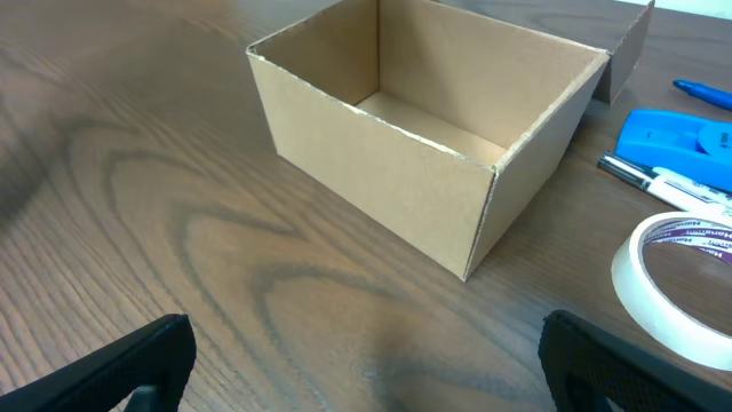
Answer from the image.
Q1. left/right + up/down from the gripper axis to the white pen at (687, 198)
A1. right: 22.5 cm; down: 3.1 cm

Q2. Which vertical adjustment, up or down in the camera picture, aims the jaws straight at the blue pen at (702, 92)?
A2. up

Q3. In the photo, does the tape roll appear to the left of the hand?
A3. no

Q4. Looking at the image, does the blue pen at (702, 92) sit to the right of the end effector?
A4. yes

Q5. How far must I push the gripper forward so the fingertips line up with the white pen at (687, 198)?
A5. about 16.4 cm

